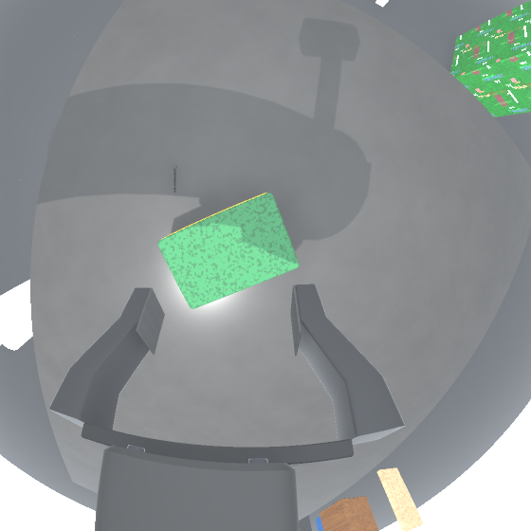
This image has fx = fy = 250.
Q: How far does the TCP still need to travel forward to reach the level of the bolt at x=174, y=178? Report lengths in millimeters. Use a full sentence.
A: Depth-wise, along the approach, the bolt at x=174, y=178 lies in front of the fingers by 150 mm.
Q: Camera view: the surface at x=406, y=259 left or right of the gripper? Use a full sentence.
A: The side of the gripper that the surface at x=406, y=259 is on is the right.
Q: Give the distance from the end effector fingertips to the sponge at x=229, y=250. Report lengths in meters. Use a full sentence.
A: The straight-line distance between the gripper tips and the sponge at x=229, y=250 is 0.102 m.
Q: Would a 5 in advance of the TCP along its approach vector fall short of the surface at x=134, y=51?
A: Yes
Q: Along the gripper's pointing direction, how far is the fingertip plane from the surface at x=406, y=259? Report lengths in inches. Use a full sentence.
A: The approach depth from the fingertips to the surface at x=406, y=259 is about 5.0 in.
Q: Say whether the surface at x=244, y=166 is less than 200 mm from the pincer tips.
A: Yes
